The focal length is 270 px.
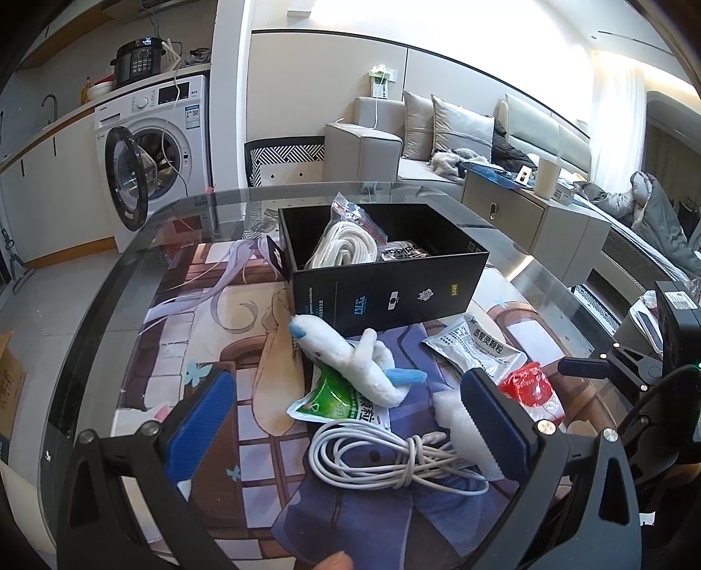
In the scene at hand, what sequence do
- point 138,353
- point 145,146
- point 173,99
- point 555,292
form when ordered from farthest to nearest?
point 145,146 > point 173,99 > point 555,292 > point 138,353

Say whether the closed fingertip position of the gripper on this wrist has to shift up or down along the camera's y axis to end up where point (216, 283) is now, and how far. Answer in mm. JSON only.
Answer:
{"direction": "up", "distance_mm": 44}

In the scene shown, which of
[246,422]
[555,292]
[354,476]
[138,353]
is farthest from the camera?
[555,292]

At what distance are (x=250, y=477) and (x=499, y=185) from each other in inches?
39.99

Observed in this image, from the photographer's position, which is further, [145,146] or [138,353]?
[145,146]

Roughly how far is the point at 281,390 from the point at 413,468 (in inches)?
4.28

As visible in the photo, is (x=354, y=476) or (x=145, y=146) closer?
(x=354, y=476)

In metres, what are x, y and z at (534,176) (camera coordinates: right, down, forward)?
(0.696, -0.429, 0.764)

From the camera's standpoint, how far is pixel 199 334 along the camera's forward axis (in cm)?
21.7

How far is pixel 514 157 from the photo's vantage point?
1410mm

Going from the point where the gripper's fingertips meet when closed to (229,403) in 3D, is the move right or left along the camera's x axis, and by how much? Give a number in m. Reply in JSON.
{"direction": "left", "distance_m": 0.049}

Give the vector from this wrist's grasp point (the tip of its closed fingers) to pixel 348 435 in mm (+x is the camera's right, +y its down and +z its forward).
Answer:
(0, 52, 16)

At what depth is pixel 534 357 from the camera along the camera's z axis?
0.723 ft

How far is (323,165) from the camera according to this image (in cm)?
169.0

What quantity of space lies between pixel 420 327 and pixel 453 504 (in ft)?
0.530

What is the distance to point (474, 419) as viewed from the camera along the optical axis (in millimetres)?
90

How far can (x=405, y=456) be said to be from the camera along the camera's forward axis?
14.1cm

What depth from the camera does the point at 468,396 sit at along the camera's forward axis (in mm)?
98

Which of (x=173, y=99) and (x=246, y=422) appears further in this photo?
(x=173, y=99)

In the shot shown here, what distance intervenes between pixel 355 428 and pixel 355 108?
180.4cm

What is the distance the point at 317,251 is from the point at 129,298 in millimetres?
239

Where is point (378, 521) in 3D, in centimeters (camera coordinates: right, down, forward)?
(1.7, 13.5, 11.4)

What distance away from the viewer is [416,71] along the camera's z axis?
4.481ft

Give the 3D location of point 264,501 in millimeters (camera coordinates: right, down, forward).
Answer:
(-51, 126, 119)

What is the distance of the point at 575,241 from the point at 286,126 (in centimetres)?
170.9

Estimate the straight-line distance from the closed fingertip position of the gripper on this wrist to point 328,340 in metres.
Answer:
0.043

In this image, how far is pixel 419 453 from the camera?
12.8 cm
